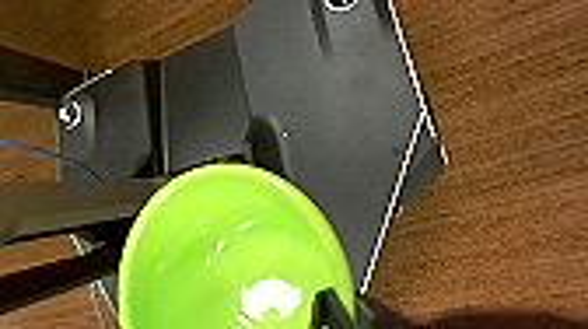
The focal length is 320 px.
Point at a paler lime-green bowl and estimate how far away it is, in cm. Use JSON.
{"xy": [232, 253], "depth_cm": 17.7}
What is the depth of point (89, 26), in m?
0.92
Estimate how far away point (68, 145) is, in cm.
60.4
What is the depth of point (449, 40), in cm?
52.3
